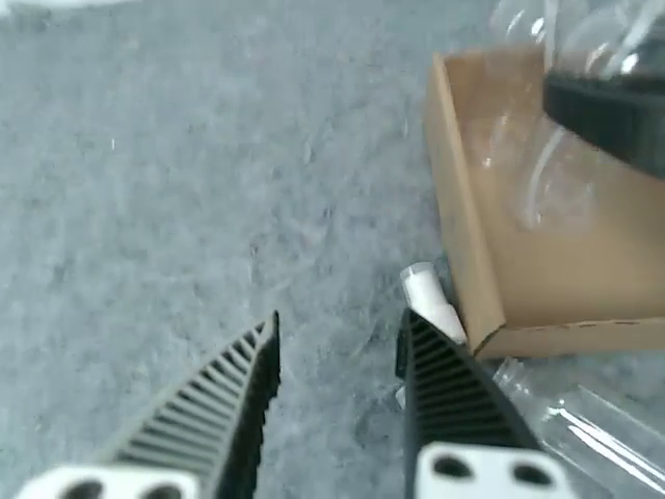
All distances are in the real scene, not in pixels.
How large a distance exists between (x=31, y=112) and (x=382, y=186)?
0.249m

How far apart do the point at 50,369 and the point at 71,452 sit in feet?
0.144

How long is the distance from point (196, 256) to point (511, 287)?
17.1 cm

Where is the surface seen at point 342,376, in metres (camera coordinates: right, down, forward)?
(0.005, 0.060, 0.227)

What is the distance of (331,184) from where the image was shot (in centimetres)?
28.0

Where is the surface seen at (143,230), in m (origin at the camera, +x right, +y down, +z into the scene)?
(-0.109, -0.013, 0.273)

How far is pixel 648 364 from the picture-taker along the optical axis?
221mm

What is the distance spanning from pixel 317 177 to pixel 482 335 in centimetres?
13.8

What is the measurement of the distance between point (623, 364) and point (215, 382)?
8.04 inches

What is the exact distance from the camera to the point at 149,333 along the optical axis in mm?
243

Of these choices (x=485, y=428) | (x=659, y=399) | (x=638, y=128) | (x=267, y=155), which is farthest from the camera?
(x=267, y=155)

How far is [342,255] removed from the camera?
25.8 cm

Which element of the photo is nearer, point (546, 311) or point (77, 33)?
point (546, 311)

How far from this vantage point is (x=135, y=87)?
329 mm

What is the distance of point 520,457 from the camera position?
0.076 m

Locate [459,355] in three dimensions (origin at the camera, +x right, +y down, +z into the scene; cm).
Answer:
(3.0, 2.4, 11.0)

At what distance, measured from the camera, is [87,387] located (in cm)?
23.2

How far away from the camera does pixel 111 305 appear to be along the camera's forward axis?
25.2 centimetres

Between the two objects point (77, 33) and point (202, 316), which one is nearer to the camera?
point (202, 316)

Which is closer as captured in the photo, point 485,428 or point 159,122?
point 485,428

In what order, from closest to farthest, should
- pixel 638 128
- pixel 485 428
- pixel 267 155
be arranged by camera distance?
pixel 485 428
pixel 638 128
pixel 267 155

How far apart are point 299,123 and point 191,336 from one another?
151 millimetres

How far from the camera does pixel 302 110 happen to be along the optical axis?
310 millimetres
